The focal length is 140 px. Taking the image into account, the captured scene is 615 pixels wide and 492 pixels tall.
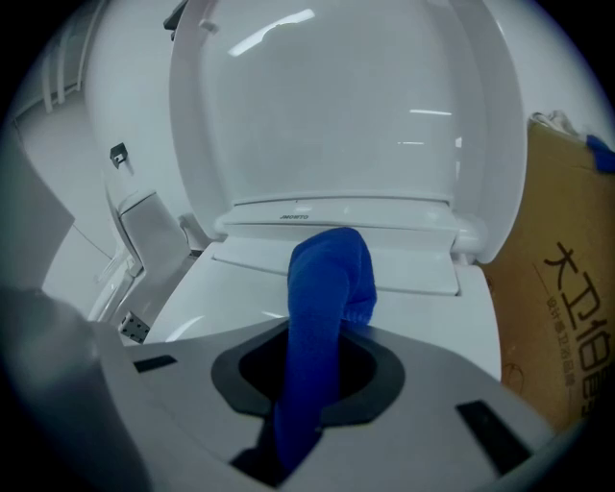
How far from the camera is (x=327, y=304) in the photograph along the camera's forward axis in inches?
3.13

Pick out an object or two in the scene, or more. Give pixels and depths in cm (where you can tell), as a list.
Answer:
- white toilet seat (225, 293): 15.0 cm
- blue cloth (328, 275): 8.6 cm
- cardboard box (568, 288)
- lid (336, 114): 11.5 cm

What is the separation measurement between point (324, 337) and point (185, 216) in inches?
40.43

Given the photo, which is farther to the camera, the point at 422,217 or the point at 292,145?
the point at 292,145

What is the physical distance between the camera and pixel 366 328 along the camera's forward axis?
8.1cm

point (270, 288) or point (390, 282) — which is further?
point (270, 288)

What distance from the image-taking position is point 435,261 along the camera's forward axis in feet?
0.362

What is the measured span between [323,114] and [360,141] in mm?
48

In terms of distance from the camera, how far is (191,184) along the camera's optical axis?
17.8cm

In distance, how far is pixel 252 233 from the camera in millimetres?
193

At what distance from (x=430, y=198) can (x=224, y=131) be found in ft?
0.909

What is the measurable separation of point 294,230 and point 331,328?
0.114 metres

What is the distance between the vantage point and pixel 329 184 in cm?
16.0

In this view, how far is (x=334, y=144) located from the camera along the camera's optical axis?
0.435 feet

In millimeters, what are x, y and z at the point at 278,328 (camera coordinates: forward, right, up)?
(83, -20, -51)

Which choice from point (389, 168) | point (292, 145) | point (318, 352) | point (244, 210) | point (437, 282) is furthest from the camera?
point (244, 210)

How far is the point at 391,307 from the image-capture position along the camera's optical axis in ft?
0.335

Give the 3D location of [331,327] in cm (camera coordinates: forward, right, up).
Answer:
(7.5, 1.2, -4.5)
